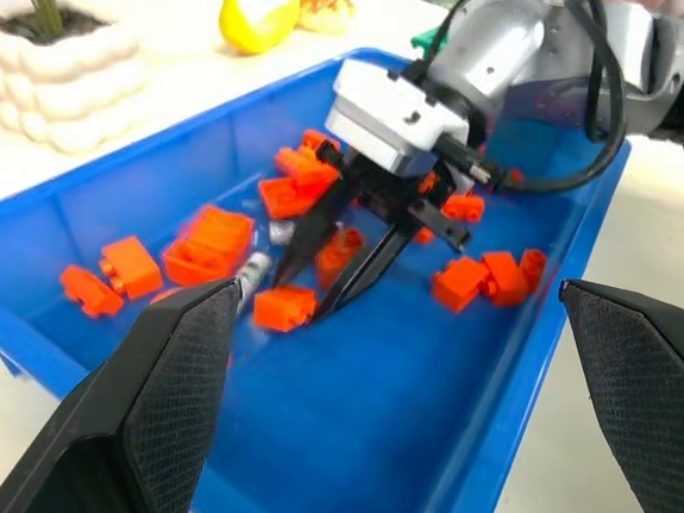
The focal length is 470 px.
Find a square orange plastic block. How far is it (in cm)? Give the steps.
Location: (133, 273)
Edges: (110, 282), (150, 256)
Apparent size = √((150 - 110)² + (282 - 256)²) = 48 px
Actual size ≈ 2.3 cm
Distance from the camera = focal length · actual size / apparent size = 470 · 2.3 / 48 = 22.5 cm
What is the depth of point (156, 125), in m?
0.381
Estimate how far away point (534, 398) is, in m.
0.161
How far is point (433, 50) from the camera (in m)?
0.248
